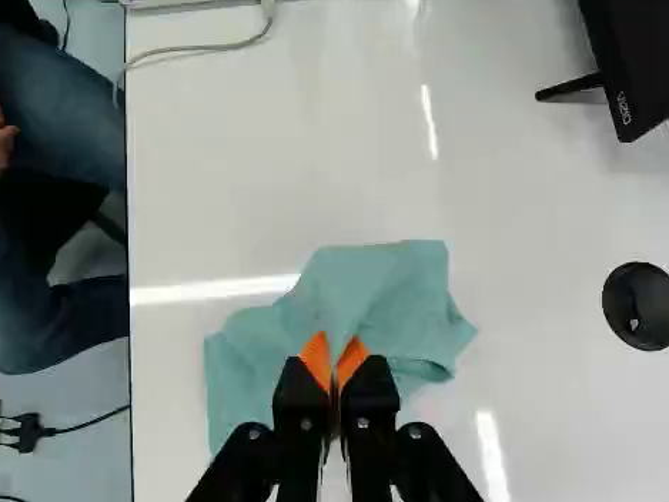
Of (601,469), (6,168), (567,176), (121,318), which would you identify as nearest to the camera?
(601,469)

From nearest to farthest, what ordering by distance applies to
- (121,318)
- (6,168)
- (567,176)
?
(567,176), (6,168), (121,318)

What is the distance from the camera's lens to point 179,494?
0.269m

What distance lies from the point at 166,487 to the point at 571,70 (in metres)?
0.602

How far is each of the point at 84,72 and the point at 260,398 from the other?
621 millimetres

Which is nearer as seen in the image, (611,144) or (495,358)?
(495,358)

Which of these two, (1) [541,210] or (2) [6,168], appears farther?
(2) [6,168]

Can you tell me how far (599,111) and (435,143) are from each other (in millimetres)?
197

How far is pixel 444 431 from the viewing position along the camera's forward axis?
294 millimetres

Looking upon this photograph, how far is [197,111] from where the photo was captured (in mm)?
374

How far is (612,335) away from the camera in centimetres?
32.8

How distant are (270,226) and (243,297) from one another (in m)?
0.075

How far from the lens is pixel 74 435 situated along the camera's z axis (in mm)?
953

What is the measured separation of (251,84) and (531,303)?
1.208 ft

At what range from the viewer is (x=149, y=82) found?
381 mm

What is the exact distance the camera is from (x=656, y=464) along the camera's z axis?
295 mm

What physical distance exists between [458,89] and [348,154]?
0.148 meters

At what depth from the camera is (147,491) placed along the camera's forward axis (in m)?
0.269

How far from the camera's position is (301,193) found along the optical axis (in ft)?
1.161

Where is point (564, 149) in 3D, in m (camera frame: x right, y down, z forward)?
(0.249, -0.109, 0.384)

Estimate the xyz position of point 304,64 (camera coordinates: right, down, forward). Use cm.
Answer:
(-3.3, -20.3, 39.7)

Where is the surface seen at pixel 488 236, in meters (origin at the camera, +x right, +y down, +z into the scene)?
(0.156, -0.014, 0.351)

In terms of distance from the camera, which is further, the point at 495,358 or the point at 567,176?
the point at 567,176
